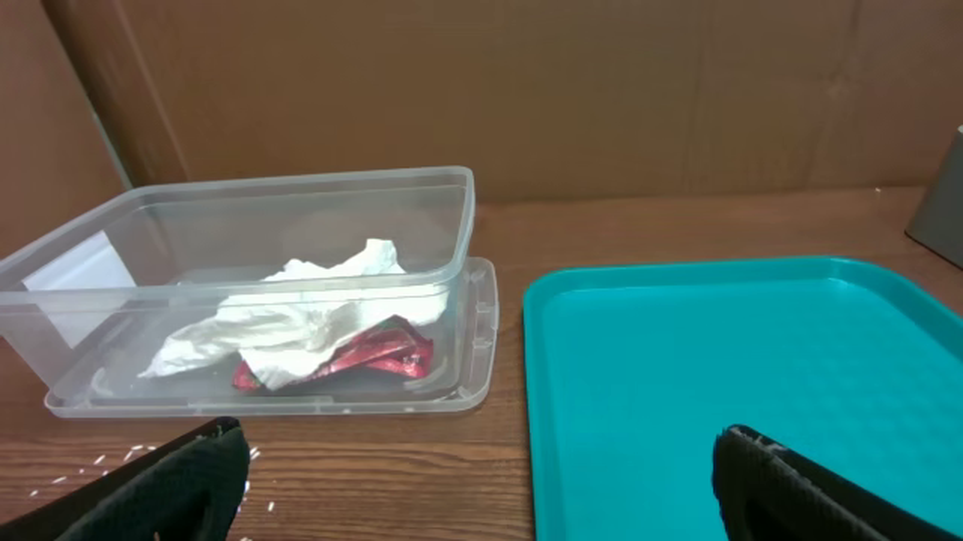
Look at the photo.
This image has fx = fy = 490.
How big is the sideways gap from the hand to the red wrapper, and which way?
The side offset from the fingertips to the red wrapper works out to 6.7 centimeters to the left.
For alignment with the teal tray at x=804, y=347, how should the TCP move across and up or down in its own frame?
To line the gripper up with the teal tray at x=804, y=347 in its own frame, it should move 22.7 centimeters to the right and 12.8 centimeters down.
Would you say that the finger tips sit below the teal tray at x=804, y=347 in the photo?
Yes.
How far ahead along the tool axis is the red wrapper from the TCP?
Projected onto the approach axis, the distance from the fingertips to the red wrapper comes to 21.5 centimeters.
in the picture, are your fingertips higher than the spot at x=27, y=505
Yes.
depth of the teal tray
In camera coordinates, the teal tray has a depth of 34.4 centimeters.
